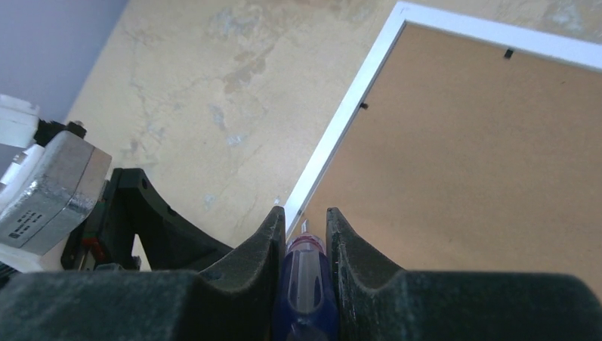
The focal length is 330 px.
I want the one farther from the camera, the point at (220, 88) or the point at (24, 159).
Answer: the point at (220, 88)
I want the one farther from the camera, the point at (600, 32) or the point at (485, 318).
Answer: the point at (600, 32)
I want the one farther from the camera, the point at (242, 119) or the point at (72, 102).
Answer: the point at (72, 102)
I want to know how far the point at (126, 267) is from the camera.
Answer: 214 millimeters
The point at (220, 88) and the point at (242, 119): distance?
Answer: 54 millimeters
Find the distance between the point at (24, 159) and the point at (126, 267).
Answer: 102 millimeters
